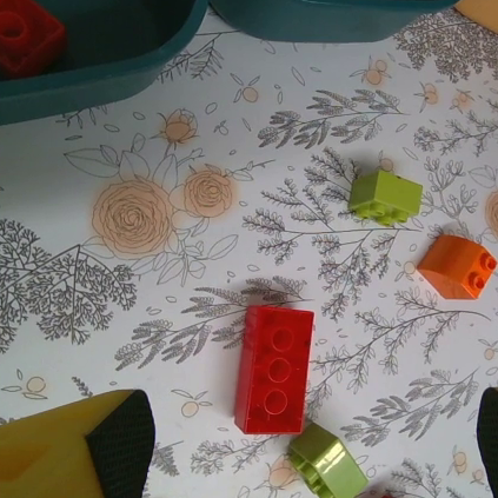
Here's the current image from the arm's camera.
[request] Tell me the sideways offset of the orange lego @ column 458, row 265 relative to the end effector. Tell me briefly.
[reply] Best guess: 94 mm right.
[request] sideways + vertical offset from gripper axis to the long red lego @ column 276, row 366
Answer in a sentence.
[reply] The sideways and vertical offset from the gripper's axis to the long red lego @ column 276, row 366 is 18 mm left and 89 mm down.
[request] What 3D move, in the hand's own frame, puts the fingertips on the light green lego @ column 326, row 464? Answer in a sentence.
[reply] Move 8 mm right, 131 mm down and 90 mm forward.
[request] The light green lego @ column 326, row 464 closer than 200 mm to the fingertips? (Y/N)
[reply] Y
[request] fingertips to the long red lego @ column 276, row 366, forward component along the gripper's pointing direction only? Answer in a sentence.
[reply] The long red lego @ column 276, row 366 is 115 mm ahead.
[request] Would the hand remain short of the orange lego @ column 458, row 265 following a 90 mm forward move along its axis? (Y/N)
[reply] Y
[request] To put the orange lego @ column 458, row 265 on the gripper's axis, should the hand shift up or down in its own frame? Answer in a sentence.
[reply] For pointing at the orange lego @ column 458, row 265, the required vertical shift in gripper coordinates is down.
